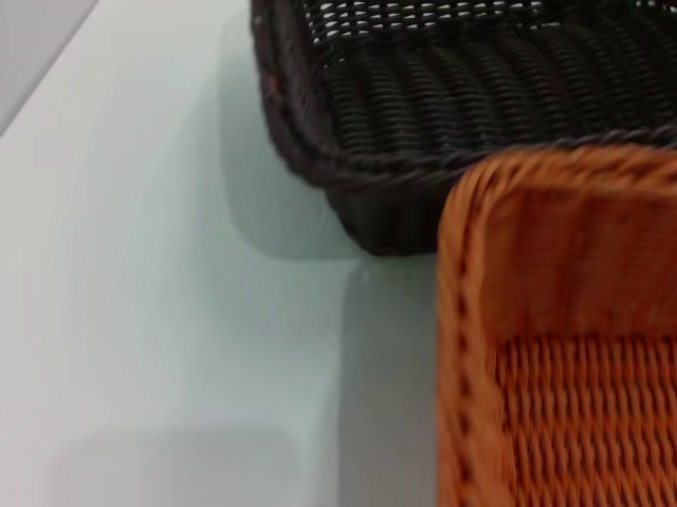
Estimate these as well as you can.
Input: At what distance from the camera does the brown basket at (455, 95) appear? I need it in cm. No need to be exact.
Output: 45 cm.
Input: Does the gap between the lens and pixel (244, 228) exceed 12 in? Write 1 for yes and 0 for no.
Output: 1
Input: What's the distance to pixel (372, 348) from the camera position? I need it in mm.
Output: 375 mm.
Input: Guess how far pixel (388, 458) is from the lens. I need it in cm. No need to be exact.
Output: 34 cm.
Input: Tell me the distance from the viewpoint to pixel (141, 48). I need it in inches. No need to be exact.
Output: 20 in.
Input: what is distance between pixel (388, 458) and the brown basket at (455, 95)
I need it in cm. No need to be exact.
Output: 25 cm.
